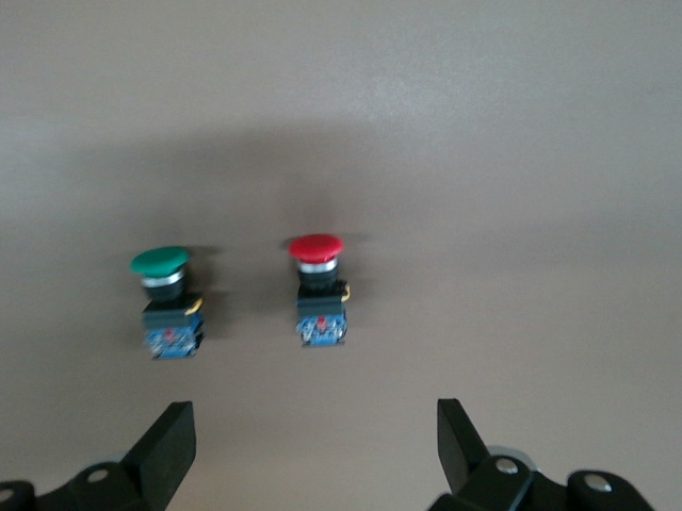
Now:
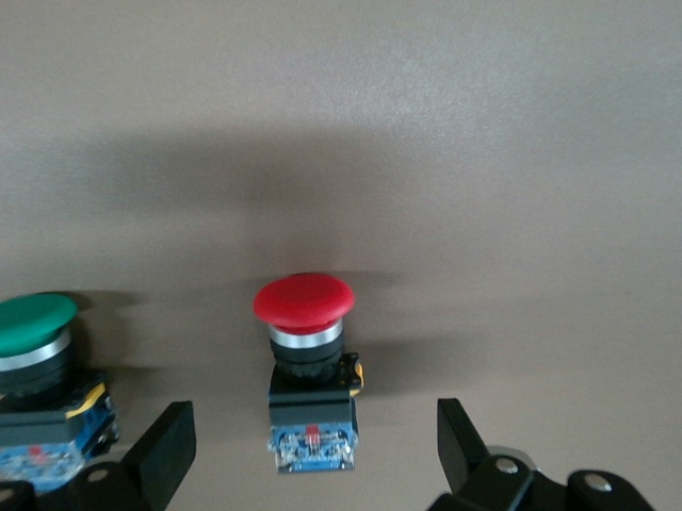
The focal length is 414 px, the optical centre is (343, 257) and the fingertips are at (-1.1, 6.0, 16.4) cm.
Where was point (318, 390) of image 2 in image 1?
[324, 296]
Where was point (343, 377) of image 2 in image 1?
[338, 291]
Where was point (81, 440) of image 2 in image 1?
[192, 327]
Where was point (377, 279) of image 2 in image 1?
[358, 237]
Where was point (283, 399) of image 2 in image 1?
[305, 302]
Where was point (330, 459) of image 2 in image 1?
[331, 338]
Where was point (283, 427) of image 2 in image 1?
[305, 318]
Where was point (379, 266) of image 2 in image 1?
[360, 229]
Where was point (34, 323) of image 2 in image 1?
[168, 262]
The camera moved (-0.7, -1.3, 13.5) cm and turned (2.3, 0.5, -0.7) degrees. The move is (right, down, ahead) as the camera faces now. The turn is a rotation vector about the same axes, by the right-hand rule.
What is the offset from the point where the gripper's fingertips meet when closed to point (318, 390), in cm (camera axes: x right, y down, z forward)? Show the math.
Same point in image 1: (324, 296)
Lens distortion: small
Without the rotation = (324, 296) rotated by (-2.3, -0.5, 0.7) degrees = (320, 313)
Parallax in y = 313 - 390 = -77 px
Pixels from centre = 313 - 257 = 56 px
Depth = (focal length * move down - pixels from centre * move ahead) / parallax = (414 * (-1.3) - 56 * 13.5) / (-77) = (-538.2 - 756) / (-77) = -1294.2 / (-77) = 16.8 cm
Right of the camera = (x - centre x) * depth / focal length = (318 - 343) * 16.8 / 414 = -1.0 cm
Down from the camera = (y - centre y) * depth / focal length = (390 - 257) * 16.8 / 414 = 5.4 cm
From the fingertips = (right, down, depth) - fingertips = (-1.0, 5.4, 16.8) - (-1.1, 6.0, 16.4) = (0.1, -0.6, 0.4) cm
Between the fingers? yes
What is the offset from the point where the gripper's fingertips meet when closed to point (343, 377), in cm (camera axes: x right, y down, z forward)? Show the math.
Same point in image 1: (338, 291)
Lens distortion: small
Without the rotation = (338, 291) rotated by (-2.3, -0.5, 0.7) degrees = (334, 308)
Parallax in y = 308 - 377 = -69 px
Pixels from centre = 308 - 257 = 51 px
Depth = (focal length * move down - pixels from centre * move ahead) / parallax = (414 * (-1.3) - 51 * 13.5) / (-69) = (-538.2 - 688.5) / (-69) = -1226.7 / (-69) = 17.8 cm
Right of the camera = (x - centre x) * depth / focal length = (343 - 343) * 17.8 / 414 = 0.0 cm
Down from the camera = (y - centre y) * depth / focal length = (377 - 257) * 17.8 / 414 = 5.2 cm
From the fingertips = (right, down, depth) - fingertips = (0.0, 5.2, 17.8) - (-1.1, 6.0, 16.4) = (1.1, -0.8, 1.4) cm
Between the fingers? maybe
